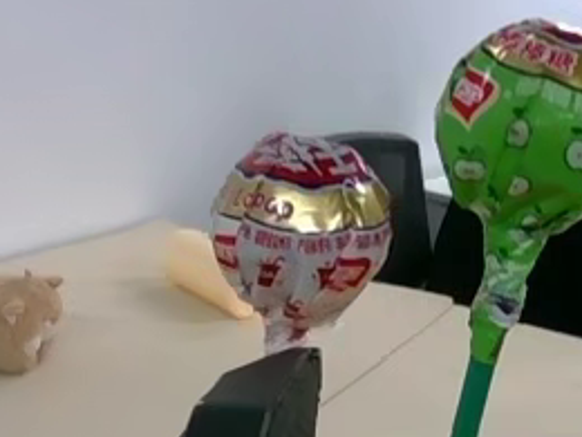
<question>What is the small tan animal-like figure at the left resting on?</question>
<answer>The light-coloured table</answer>
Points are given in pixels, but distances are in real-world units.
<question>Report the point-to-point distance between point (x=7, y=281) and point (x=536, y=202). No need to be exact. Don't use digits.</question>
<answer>fifty-four centimetres</answer>
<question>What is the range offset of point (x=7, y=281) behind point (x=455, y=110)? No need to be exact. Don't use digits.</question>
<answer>forty-eight centimetres</answer>
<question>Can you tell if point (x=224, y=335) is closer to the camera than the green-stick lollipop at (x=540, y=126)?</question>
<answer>no</answer>
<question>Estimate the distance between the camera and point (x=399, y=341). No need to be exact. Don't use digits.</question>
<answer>seventy-five centimetres</answer>
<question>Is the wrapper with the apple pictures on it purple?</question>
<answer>No, the wrapper with the apple pictures is green.</answer>
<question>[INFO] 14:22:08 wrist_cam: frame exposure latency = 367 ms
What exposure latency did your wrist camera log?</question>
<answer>The logged exposure latency was 367 ms.</answer>
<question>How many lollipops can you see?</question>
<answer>Two</answer>
